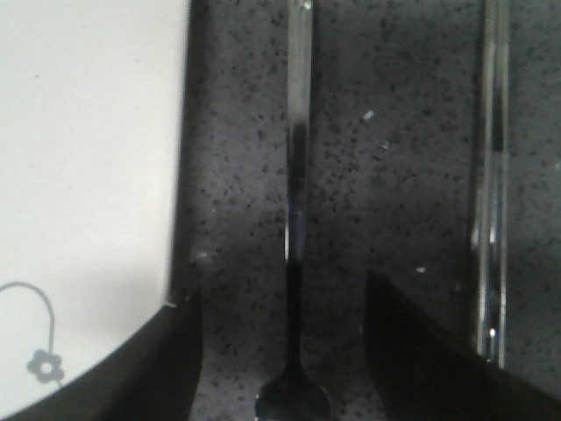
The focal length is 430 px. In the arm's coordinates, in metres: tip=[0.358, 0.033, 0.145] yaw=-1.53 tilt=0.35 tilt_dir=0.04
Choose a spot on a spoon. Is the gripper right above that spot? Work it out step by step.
Spoon: pixel (291, 398)
Where the gripper would land: (288, 293)
Offset right in the image ≈ 0.001 m
Offset up in the image ≈ -0.033 m
Image right, in the arm's axes = (cos(yaw), sin(yaw)) = (cos(-1.53), sin(-1.53)) = (0.041, -0.999)
Image up, in the arm's axes = (-sin(yaw), cos(yaw)) = (0.999, 0.041)
Move = offset right × image right + offset up × image up = 0.001 × (0.041, -0.999) + (-0.033) × (0.999, 0.041) = (-0.033, -0.002) m
New position = tip + move = (0.358, 0.033) + (-0.033, -0.002) = (0.325, 0.031) m
Distance to move = √((-0.033)² + (-0.002)²) = 0.033 m
Lined up (within 0.02 m)? 0.033 ≥ 0.02, so no
